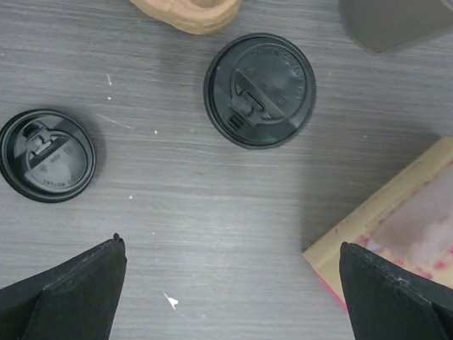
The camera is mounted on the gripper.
the depth at the black lid at column 259, row 84 in centimetres? Answer: Looks like 27.9 cm.
Determine the left-right offset of the black lid at column 259, row 84 from the fingertips. (Unit: centimetres) Answer: About 1.9 cm right, I think.
